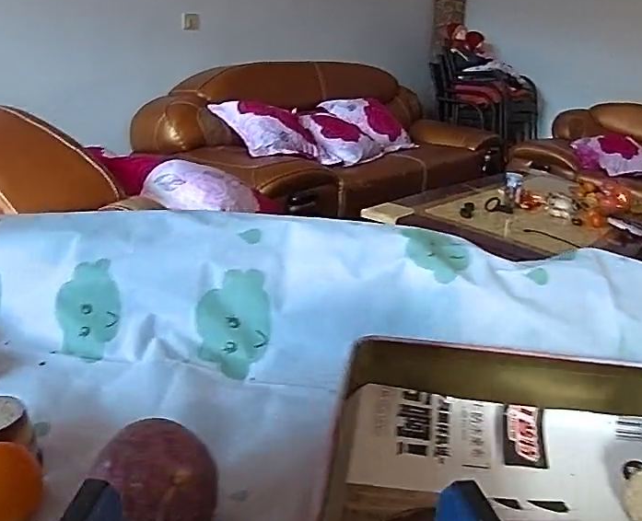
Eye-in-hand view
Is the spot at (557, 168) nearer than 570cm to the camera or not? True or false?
True

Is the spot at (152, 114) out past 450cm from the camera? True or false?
False

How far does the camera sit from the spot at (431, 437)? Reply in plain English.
I'd estimate 25cm.

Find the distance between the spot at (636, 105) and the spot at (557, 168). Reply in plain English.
About 98cm.

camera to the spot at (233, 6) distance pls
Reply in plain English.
Close to 288cm.

